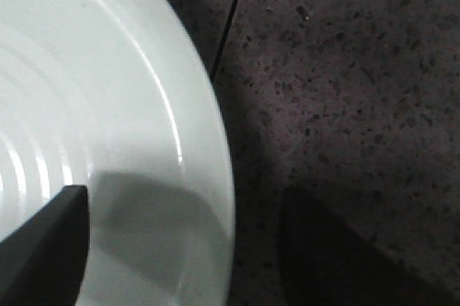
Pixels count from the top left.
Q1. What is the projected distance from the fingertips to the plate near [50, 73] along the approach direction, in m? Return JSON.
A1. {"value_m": 0.034}

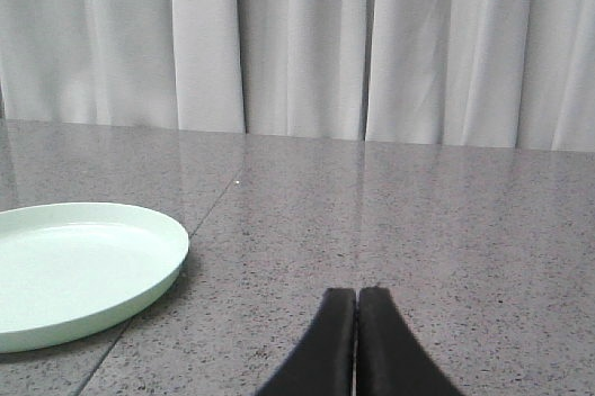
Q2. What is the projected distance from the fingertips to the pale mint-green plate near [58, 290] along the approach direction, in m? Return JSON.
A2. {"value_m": 0.173}

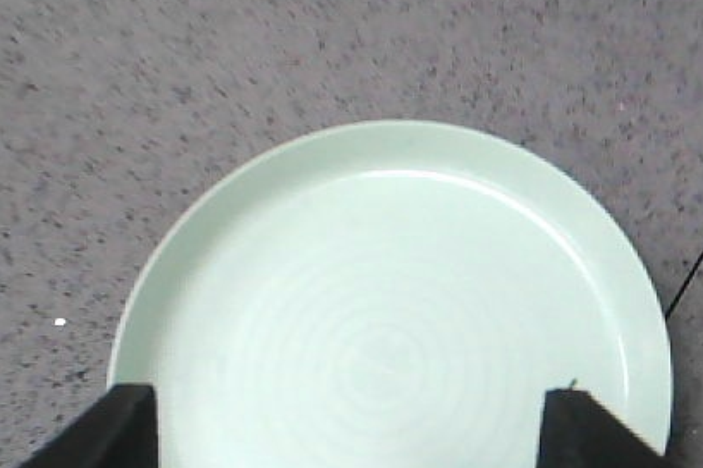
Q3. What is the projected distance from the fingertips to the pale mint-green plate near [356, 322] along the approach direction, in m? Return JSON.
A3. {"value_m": 0.184}

